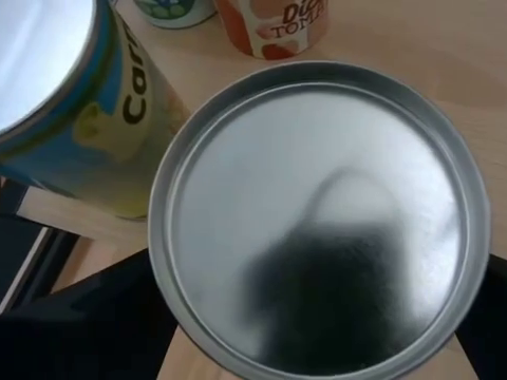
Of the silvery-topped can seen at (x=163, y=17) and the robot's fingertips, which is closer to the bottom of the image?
The robot's fingertips are closer to the bottom edge than the silvery-topped can seen at (x=163, y=17).
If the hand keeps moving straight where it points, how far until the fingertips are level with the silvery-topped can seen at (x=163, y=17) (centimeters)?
About 12.2cm, forward only.
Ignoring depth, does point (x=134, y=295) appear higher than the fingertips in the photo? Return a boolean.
False.
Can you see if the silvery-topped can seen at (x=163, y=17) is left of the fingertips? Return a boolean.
true
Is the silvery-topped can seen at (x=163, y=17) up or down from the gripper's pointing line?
It's up.
